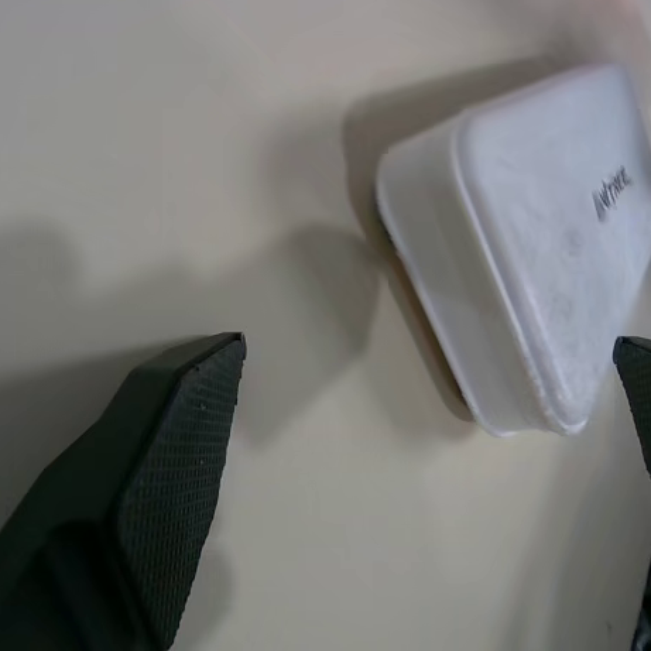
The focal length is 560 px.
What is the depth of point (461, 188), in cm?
11.7
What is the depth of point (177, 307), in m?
0.096
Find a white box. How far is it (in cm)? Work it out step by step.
Location: (521, 209)
Edge pixels: (488, 103), (597, 391)
Apparent size = sqrt((597 - 488)^2 + (391 - 103)^2) = 308 px
Physical size: about 7.8 cm
Distance = focal length * physical size / apparent size = 560 * 7.8 / 308 = 14.2 cm
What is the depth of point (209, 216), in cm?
10.4
